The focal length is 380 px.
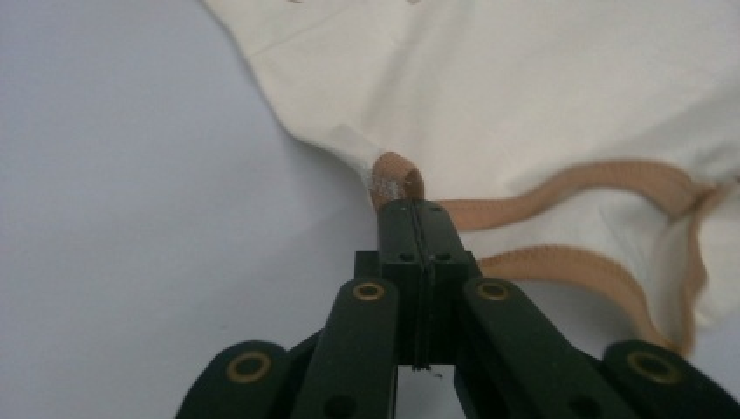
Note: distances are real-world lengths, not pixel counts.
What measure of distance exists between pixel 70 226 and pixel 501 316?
0.140 m

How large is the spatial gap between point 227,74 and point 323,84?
4.3cm

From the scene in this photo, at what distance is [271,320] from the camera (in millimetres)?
114

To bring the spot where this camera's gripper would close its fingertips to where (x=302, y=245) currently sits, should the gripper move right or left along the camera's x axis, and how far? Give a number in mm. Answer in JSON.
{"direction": "left", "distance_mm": 32}

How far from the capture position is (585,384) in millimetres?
50

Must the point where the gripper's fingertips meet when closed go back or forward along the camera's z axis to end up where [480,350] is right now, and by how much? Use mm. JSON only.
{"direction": "back", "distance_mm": 50}

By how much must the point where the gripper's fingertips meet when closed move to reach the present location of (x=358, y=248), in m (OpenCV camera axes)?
(-0.013, 0.005, 0.011)

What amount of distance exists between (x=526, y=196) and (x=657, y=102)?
89 millimetres

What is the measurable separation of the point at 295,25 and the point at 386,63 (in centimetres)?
5.1

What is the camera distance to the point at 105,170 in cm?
13.9

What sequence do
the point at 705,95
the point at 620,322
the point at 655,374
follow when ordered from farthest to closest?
the point at 705,95 → the point at 620,322 → the point at 655,374

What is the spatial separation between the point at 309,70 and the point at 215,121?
4.7cm

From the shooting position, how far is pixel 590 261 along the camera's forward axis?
0.359 ft

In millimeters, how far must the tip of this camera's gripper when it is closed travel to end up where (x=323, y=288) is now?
30

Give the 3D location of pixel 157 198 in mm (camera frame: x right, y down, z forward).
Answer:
(-75, -4, 134)

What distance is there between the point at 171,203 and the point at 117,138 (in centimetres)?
4.0

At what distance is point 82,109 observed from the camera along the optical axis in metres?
0.153

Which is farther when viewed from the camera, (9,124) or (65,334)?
(9,124)

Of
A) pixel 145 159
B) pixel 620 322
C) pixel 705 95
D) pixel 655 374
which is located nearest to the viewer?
pixel 655 374

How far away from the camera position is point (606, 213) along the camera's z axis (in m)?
0.123

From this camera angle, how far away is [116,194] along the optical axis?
134 mm

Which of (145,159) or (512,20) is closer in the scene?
(145,159)

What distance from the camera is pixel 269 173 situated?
0.141 m

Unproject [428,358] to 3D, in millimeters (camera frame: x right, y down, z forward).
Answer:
(12, 31, 80)

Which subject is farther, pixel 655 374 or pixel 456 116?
pixel 456 116

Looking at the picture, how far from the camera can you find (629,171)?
133 millimetres

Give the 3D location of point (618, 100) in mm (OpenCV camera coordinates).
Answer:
(109, -48, 165)
